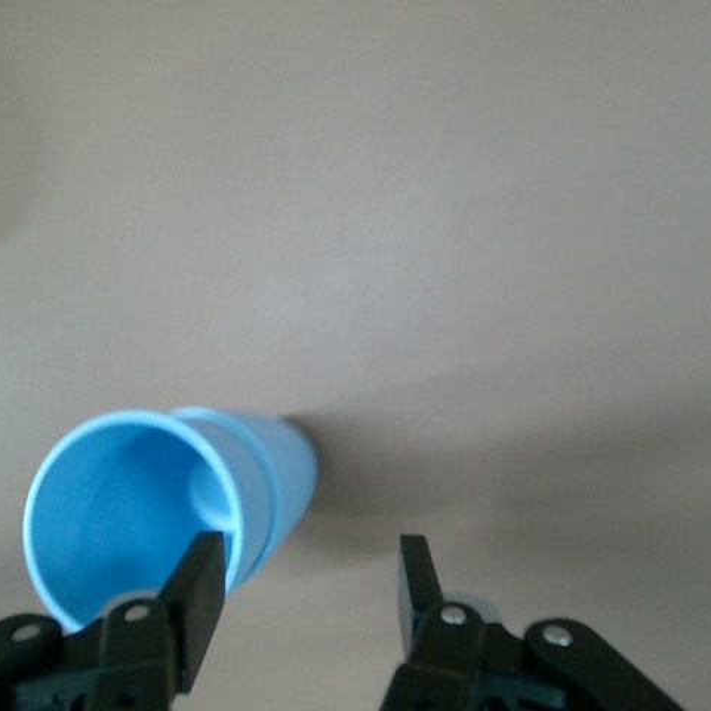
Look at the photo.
The cup at [138, 480] lies roughly 5.1in from the fingertips.
